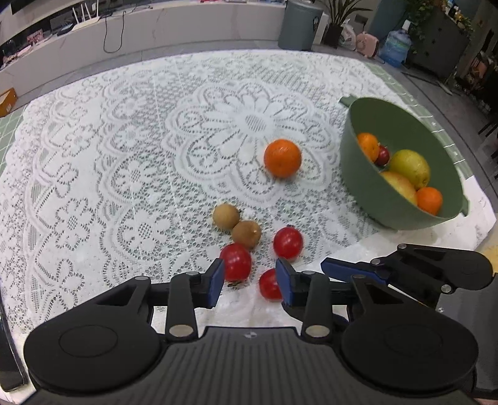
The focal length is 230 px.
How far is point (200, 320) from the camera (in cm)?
18.9
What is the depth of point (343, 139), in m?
0.246
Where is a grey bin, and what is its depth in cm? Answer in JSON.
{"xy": [298, 24], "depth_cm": 117.5}
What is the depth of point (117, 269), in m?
0.197
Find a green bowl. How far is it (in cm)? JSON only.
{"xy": [351, 149], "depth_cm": 22.4}
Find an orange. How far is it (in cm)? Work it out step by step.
Pixel: (282, 158)
Edges: (268, 144), (296, 172)
Size in pixels = sqrt((296 - 268)^2 + (172 - 144)^2) = 40 px
Actual size ≈ 4.4 cm
Depth = focal length * actual size / size in pixels = 230 * 4.4 / 40 = 25.3 cm
